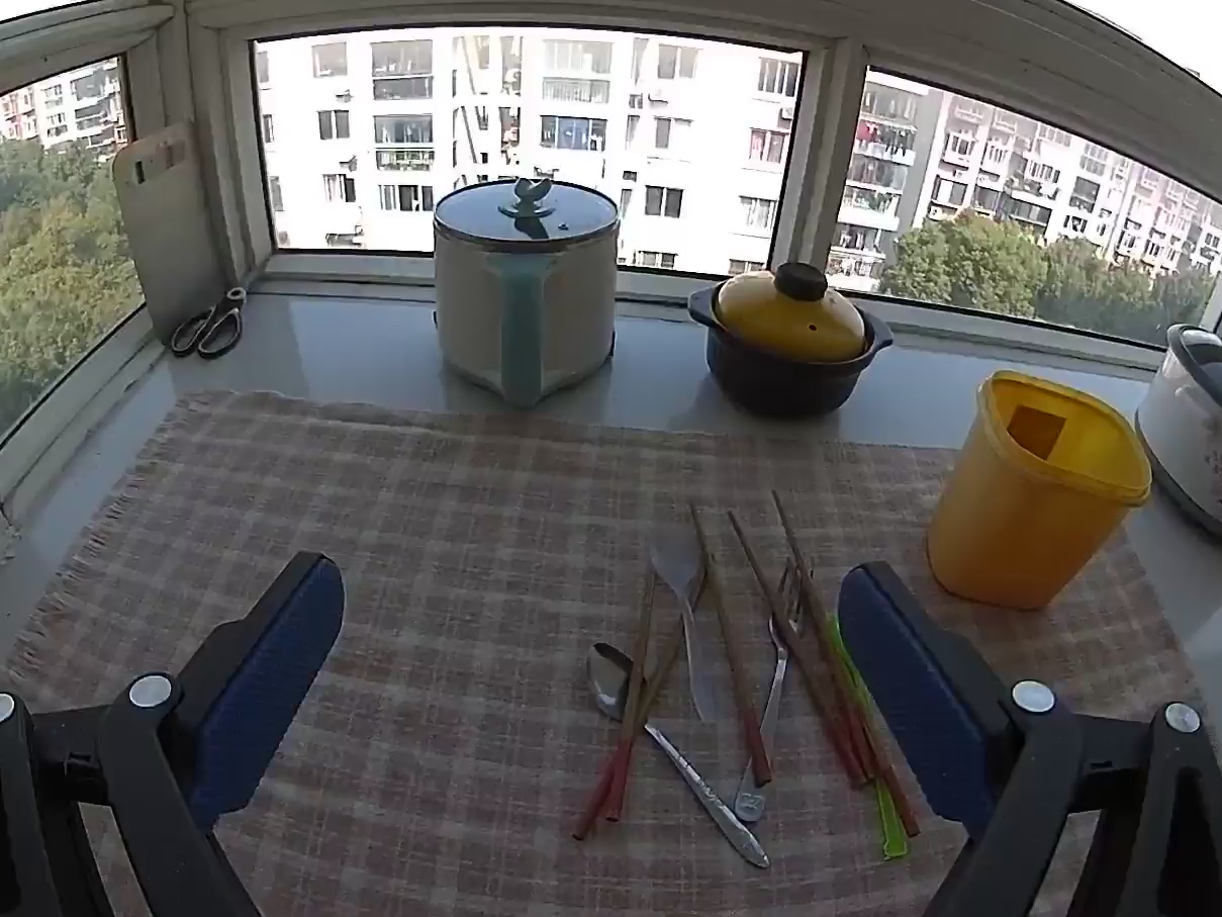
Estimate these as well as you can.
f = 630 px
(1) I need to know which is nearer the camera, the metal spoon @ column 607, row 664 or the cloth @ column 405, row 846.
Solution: The cloth.
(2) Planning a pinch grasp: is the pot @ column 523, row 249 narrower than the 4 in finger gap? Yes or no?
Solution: No.
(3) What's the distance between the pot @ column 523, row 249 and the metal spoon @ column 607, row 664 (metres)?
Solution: About 0.308 m.
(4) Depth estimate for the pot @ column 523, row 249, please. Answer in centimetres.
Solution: About 47.6 cm.
